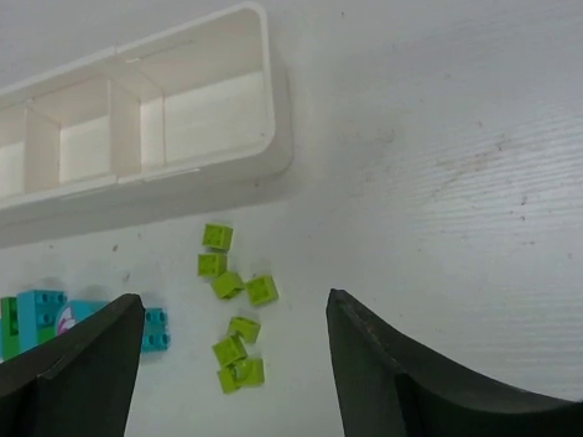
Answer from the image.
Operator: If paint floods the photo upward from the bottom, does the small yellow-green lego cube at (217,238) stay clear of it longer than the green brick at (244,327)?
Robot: Yes.
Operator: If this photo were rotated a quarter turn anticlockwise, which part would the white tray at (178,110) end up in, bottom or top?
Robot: Bottom.
